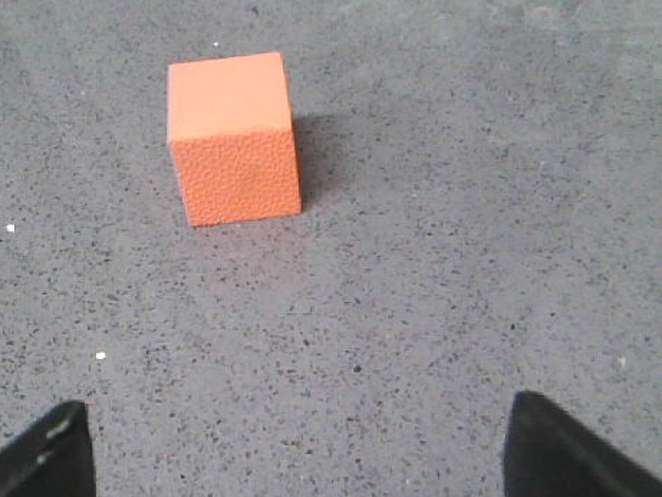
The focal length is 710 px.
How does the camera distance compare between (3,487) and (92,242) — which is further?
(92,242)

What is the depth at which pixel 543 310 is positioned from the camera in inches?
13.03

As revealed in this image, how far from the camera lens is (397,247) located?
0.36 meters

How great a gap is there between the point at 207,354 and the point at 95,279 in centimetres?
7.7

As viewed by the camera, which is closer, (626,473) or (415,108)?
(626,473)

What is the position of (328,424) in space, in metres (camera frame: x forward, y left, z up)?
(0.297, 0.001, -0.074)

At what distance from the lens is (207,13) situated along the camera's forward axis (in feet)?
1.67

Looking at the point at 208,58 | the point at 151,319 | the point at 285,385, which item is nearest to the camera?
the point at 285,385

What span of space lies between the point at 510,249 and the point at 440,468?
0.12m

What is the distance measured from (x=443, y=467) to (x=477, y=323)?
0.07 m

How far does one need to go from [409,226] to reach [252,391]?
0.12 m

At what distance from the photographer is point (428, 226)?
368mm

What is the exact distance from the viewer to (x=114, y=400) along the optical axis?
1.009 ft

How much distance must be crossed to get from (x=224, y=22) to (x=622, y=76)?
0.26 metres

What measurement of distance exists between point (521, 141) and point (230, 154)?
17.0 centimetres

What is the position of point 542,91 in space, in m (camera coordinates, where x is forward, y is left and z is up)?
(0.435, -0.127, 0.095)

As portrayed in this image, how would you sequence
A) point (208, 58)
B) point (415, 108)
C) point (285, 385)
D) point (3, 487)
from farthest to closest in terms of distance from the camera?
point (208, 58) > point (415, 108) > point (285, 385) > point (3, 487)

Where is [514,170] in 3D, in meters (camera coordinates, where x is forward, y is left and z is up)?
(0.392, -0.100, 0.043)

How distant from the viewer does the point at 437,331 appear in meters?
0.33

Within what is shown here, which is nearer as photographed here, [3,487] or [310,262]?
[3,487]

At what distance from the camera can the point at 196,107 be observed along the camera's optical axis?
1.128ft

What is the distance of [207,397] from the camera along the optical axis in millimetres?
307

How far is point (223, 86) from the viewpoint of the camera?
35.4 centimetres
